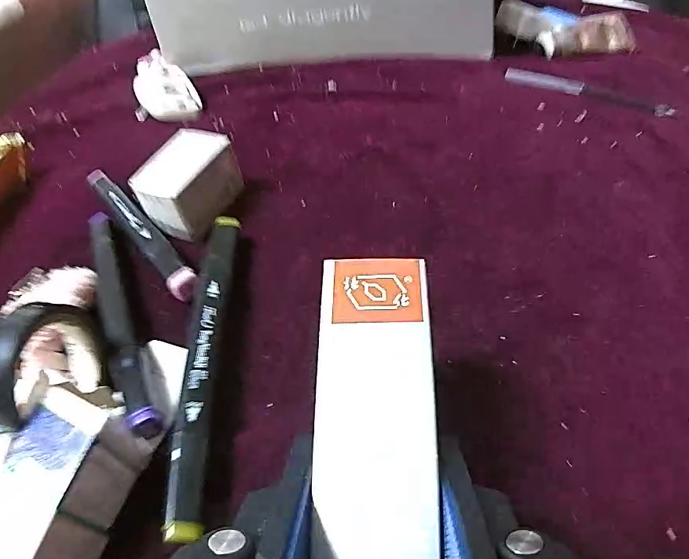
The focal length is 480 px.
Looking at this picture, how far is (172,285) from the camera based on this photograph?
20.7cm

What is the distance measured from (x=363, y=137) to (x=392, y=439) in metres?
0.22

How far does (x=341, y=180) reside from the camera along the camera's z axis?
25.5 cm

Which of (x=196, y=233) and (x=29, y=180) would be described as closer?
(x=196, y=233)

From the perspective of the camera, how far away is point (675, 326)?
161mm

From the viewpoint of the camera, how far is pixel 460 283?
193mm

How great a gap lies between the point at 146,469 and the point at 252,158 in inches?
7.58

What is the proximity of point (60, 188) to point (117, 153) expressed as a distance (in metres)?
0.05

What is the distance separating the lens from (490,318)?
0.18 metres

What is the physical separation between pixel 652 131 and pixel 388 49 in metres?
0.21

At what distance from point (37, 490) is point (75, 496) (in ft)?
0.04

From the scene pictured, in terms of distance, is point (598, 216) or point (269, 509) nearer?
point (269, 509)

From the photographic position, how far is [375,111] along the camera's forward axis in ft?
0.99

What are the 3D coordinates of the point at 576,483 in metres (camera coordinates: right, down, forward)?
(0.073, 0.063, 0.130)

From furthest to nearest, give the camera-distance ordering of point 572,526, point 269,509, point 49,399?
point 49,399
point 572,526
point 269,509

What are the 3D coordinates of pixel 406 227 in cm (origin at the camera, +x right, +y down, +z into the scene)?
(2.8, -2.4, 22.2)

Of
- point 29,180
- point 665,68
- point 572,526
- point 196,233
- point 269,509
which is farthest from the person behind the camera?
point 29,180

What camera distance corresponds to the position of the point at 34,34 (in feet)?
3.99

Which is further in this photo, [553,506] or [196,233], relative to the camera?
[196,233]

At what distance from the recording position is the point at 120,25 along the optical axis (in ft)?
4.37

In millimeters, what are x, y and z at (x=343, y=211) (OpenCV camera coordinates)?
(-1, -33, 237)

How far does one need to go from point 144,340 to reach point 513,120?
24.0 centimetres

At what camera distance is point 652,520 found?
0.376 ft
